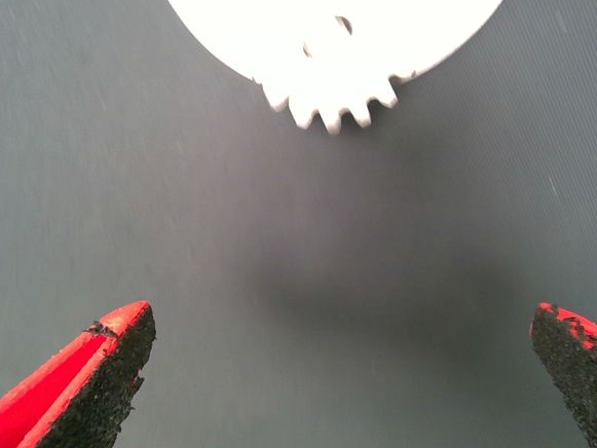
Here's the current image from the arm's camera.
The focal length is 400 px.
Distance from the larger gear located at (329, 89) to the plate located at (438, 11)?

4.5 cm

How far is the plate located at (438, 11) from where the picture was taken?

13.0 cm

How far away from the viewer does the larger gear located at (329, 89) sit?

13.7 cm

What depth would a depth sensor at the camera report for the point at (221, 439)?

20.3 cm

